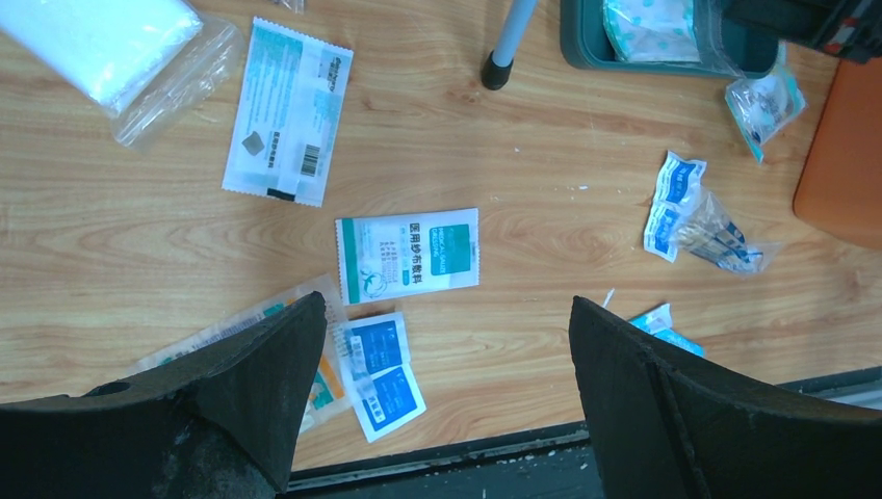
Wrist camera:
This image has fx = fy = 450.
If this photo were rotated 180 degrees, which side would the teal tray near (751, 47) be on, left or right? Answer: left
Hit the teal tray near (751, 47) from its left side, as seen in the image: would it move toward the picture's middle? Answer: no
